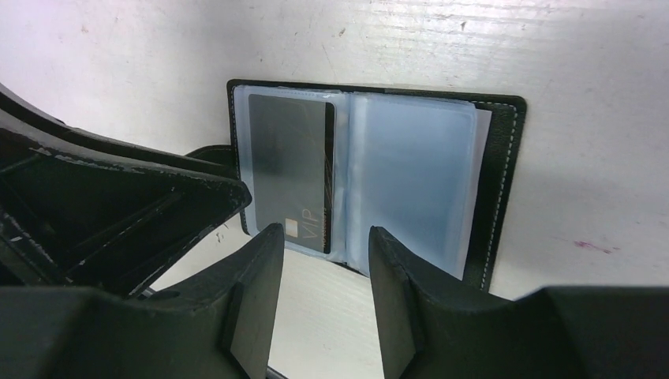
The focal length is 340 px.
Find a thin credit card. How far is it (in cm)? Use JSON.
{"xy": [291, 121], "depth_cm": 18.0}
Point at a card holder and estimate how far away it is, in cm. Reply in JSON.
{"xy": [356, 100], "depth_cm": 16.1}
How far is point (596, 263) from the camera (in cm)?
13.9
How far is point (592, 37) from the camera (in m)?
0.117
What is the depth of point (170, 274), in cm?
32.6
